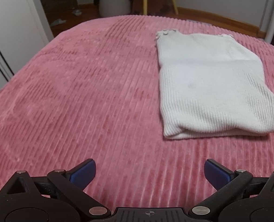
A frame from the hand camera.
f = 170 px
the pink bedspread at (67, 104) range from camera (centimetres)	33.4
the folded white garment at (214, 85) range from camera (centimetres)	26.0
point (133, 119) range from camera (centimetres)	29.4
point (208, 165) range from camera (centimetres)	12.8
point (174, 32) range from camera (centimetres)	37.8
